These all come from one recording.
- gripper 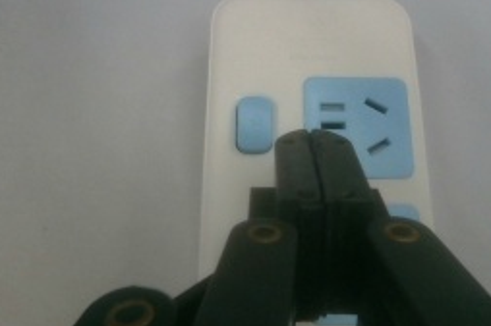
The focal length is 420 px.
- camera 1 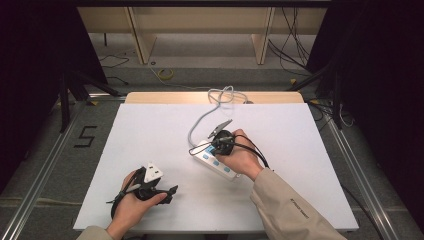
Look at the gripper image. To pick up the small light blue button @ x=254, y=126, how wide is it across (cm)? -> Approximately 1.2 centimeters.
